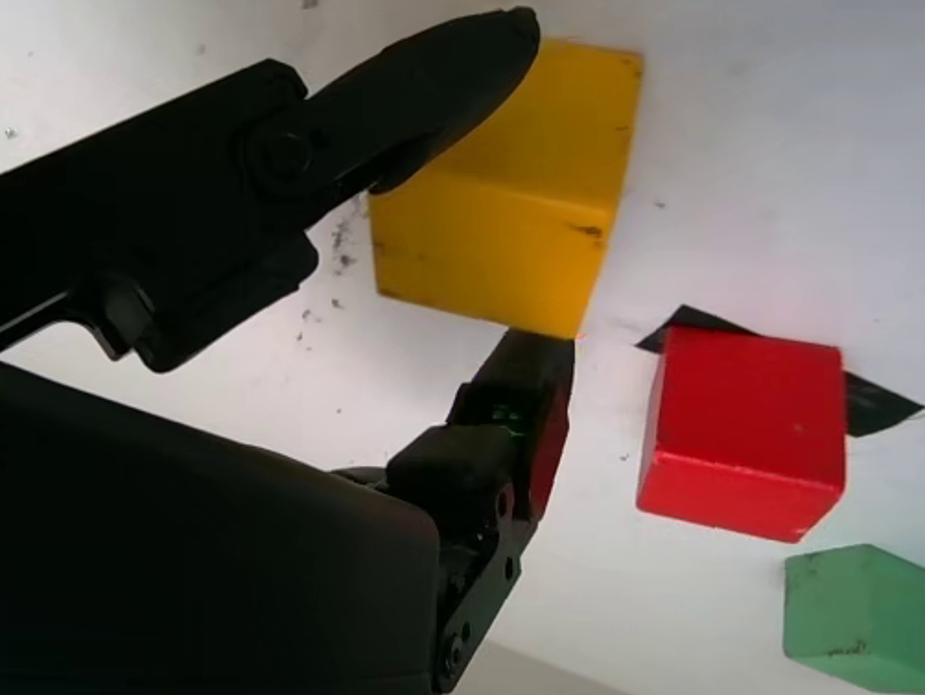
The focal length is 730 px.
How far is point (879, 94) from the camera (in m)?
0.152
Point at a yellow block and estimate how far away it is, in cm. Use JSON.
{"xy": [507, 205], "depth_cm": 14.1}
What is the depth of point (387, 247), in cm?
16.2
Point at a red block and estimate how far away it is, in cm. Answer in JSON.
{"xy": [741, 432], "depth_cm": 20.3}
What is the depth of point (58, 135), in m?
0.256
